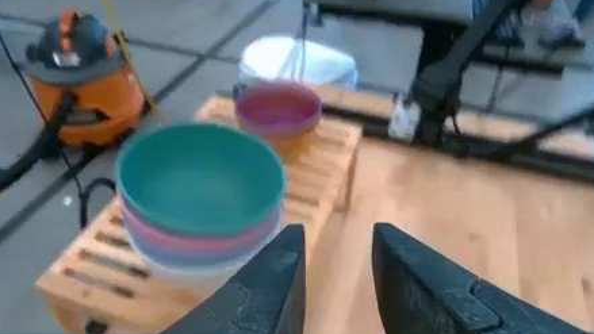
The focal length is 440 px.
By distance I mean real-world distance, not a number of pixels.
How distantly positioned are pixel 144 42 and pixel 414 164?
288.1 cm

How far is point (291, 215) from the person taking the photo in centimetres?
52.7

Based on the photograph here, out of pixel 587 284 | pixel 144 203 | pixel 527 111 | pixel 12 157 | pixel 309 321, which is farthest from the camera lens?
pixel 527 111

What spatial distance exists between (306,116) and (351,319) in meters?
0.289

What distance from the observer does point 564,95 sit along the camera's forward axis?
2.712 meters

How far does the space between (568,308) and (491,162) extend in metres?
0.336

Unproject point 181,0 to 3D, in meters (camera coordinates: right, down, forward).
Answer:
(-1.012, -1.469, 3.873)

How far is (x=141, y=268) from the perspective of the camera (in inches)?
18.16

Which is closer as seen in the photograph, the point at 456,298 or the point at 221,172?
the point at 456,298

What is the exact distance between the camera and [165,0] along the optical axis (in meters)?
3.862

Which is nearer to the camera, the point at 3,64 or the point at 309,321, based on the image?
the point at 309,321

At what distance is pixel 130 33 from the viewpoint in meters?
3.357

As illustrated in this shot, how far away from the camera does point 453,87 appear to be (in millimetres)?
829

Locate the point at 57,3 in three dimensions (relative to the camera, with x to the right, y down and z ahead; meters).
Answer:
(-2.015, -1.380, 3.699)

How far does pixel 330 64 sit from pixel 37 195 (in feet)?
4.702

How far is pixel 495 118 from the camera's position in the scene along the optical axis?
0.971 meters

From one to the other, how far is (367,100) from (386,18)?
0.958ft

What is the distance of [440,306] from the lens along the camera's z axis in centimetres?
6.6

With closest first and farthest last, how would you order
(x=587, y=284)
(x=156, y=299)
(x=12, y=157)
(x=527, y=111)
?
(x=156, y=299) → (x=587, y=284) → (x=12, y=157) → (x=527, y=111)

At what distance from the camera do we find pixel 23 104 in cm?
258.0

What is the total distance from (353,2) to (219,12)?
2.760 m

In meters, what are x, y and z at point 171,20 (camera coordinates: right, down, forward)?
(-1.009, -1.175, 3.533)

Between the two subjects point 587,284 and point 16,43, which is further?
point 16,43
